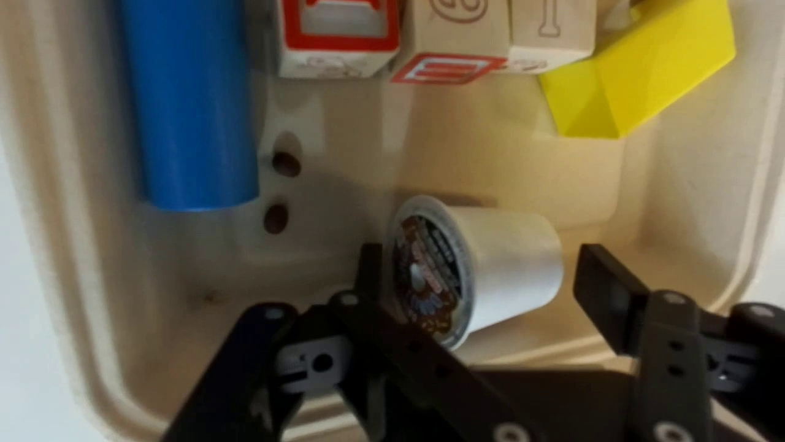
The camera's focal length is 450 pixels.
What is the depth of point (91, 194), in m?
0.105
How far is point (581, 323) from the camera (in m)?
0.171
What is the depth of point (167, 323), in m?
0.135
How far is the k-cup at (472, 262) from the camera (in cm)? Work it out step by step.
Real size ≈ 4.2 cm
Endpoints: (458, 346), (482, 208)
Size in pixels = sqrt((482 - 458)^2 + (346 - 208)^2) = 140 px
Depth = focal length * real size / size in pixels = 450 * 4.2 / 140 = 13.5 cm
